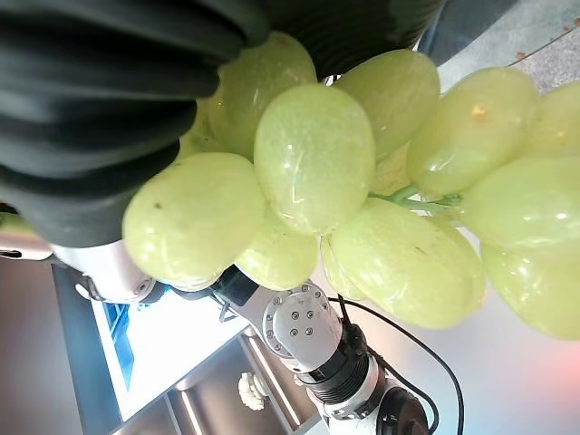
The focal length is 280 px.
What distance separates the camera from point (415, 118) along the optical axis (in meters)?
0.067

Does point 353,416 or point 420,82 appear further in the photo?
point 353,416

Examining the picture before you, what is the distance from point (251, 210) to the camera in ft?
0.205

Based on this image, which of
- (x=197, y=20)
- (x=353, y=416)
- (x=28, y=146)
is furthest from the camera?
(x=353, y=416)

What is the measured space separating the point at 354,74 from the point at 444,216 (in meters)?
0.040

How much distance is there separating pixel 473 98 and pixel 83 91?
90mm

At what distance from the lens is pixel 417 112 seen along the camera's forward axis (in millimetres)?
66

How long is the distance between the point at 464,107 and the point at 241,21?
0.164 ft

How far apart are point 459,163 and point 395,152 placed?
15 mm

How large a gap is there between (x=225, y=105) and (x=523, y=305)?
0.082 m

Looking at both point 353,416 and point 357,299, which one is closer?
point 357,299

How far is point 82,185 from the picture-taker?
94 mm

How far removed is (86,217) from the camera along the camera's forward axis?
0.108 meters

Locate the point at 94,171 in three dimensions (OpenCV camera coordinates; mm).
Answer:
(-57, -19, 91)

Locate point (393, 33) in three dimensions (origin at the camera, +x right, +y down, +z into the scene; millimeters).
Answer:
(40, -68, 98)

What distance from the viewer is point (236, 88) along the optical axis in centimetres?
7.1

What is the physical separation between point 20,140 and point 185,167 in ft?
0.178

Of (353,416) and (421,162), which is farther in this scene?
(353,416)

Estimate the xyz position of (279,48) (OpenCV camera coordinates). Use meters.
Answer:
(0.001, -0.043, 0.068)

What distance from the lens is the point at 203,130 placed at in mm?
82

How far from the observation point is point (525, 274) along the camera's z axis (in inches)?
2.28

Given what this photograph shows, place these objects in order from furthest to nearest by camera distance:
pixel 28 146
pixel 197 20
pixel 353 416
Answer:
pixel 353 416 > pixel 28 146 > pixel 197 20

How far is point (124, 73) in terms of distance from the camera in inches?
2.53
